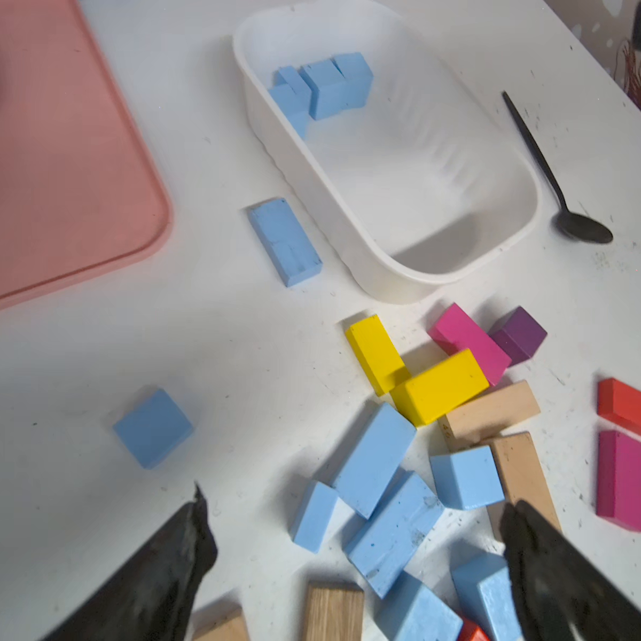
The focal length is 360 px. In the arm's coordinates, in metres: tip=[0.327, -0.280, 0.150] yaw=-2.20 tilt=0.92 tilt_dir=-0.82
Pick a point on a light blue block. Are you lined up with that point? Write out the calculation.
Light blue block: at (361, 482)
Spot straight below the gripper: (301, 503)
Offset right in the picture ~ 0.036 m
Offset up in the picture ~ 0.010 m
Picture right, in the arm's axes = (cos(yaw), sin(yaw)) = (cos(-2.20), sin(-2.20)) = (-0.589, -0.808)
Picture up, in the arm's axes = (-sin(yaw), cos(yaw)) = (0.808, -0.589)
Move = offset right * picture right + offset up * picture up = 0.036 * (-0.589, -0.808) + 0.010 * (0.808, -0.589) = (-0.013, -0.035) m
New position = tip + move = (0.327, -0.280) + (-0.013, -0.035) = (0.314, -0.315) m
Distance to move = sqrt((-0.013)**2 + (-0.035)**2) = 0.037 m
Lined up (within 0.02 m)? 0.037 >= 0.02, so no
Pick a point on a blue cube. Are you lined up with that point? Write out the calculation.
Blue cube: at (468, 482)
Spot straight below the gripper: (301, 503)
Offset right in the picture ~ 0.098 m
Offset up in the picture ~ 0.010 m
Picture right, in the arm's axes = (cos(yaw), sin(yaw)) = (cos(-2.20), sin(-2.20)) = (-0.589, -0.808)
Picture up, in the arm's axes = (-sin(yaw), cos(yaw)) = (0.808, -0.589)
Move = offset right * picture right + offset up * picture up = 0.098 * (-0.589, -0.808) + 0.010 * (0.808, -0.589) = (-0.050, -0.085) m
New position = tip + move = (0.327, -0.280) + (-0.050, -0.085) = (0.277, -0.365) m
Distance to move = sqrt((-0.050)**2 + (-0.085)**2) = 0.099 m
Lined up (within 0.02 m)? 0.099 >= 0.02, so no
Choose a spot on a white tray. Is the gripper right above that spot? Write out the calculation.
White tray: at (417, 188)
Spot straight below the gripper: (301, 503)
Offset right in the picture ~ 0.095 m
Offset up in the picture ~ 0.243 m
Picture right, in the arm's axes = (cos(yaw), sin(yaw)) = (cos(-2.20), sin(-2.20)) = (-0.589, -0.808)
Picture up, in the arm's axes = (-sin(yaw), cos(yaw)) = (0.808, -0.589)
Move = offset right * picture right + offset up * picture up = 0.095 * (-0.589, -0.808) + 0.243 * (0.808, -0.589) = (0.140, -0.220) m
New position = tip + move = (0.327, -0.280) + (0.140, -0.220) = (0.467, -0.500) m
Distance to move = sqrt(0.140**2 + (-0.220)**2) = 0.261 m
Lined up (within 0.02 m)? 0.261 >= 0.02, so no
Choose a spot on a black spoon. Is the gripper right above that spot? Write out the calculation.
Black spoon: at (581, 228)
Spot straight below the gripper: (301, 503)
Offset right in the picture ~ 0.259 m
Offset up in the picture ~ 0.221 m
Picture right, in the arm's axes = (cos(yaw), sin(yaw)) = (cos(-2.20), sin(-2.20)) = (-0.589, -0.808)
Picture up, in the arm's axes = (-sin(yaw), cos(yaw)) = (0.808, -0.589)
Move = offset right * picture right + offset up * picture up = 0.259 * (-0.589, -0.808) + 0.221 * (0.808, -0.589) = (0.026, -0.339) m
New position = tip + move = (0.327, -0.280) + (0.026, -0.339) = (0.353, -0.619) m
Distance to move = sqrt(0.026**2 + (-0.339)**2) = 0.340 m
Lined up (within 0.02 m)? 0.340 >= 0.02, so no
